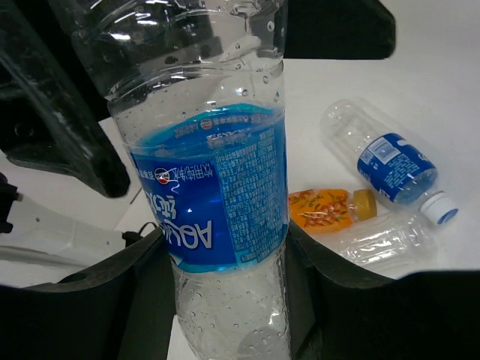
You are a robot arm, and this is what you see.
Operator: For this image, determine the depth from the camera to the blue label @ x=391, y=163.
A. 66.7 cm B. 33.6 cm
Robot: B.
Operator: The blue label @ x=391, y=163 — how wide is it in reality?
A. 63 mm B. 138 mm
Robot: A.
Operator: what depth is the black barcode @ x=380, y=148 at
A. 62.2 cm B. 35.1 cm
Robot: B.
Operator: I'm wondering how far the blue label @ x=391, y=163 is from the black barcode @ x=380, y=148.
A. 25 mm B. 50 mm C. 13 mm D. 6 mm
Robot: A.
